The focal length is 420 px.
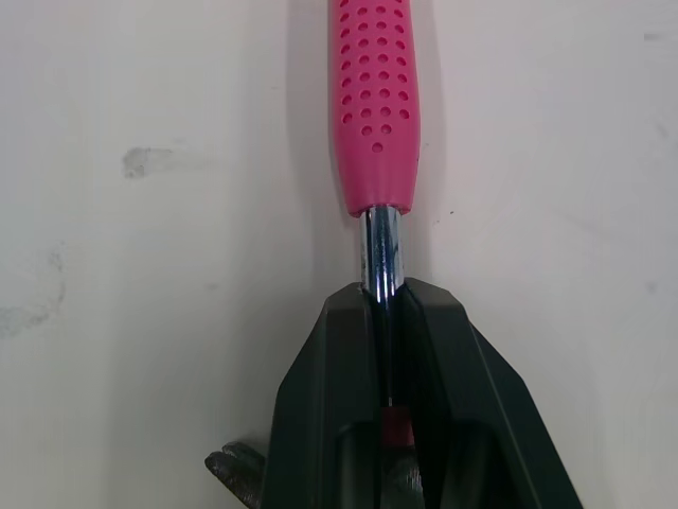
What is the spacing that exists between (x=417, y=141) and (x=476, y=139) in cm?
3.0

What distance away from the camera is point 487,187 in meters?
0.12

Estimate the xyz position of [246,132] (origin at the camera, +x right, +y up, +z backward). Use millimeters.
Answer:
(-28, 37, -122)

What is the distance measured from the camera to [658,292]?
108mm

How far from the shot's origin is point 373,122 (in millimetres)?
96

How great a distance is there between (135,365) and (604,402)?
116mm

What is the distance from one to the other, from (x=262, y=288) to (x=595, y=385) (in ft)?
0.28

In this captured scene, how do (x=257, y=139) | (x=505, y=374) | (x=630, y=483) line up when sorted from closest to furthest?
(x=505, y=374), (x=630, y=483), (x=257, y=139)

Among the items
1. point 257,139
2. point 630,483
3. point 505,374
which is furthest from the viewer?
point 257,139

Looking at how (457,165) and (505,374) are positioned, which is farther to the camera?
(457,165)

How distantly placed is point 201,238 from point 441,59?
90mm

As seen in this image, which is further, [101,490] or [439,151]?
[439,151]

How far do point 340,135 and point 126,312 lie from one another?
71 mm

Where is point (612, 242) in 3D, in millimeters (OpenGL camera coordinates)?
(73, 4, -111)

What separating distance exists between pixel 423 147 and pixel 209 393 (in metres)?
0.09

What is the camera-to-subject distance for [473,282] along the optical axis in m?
0.11

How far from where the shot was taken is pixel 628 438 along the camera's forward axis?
98 millimetres

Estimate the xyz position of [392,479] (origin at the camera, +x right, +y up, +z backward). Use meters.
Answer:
(0.010, -0.043, -0.080)

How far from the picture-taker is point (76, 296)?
11.0 cm

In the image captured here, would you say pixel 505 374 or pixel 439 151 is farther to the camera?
pixel 439 151

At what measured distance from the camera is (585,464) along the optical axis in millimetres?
96

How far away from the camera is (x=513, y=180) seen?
11.6 centimetres

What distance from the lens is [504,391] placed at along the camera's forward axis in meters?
0.06
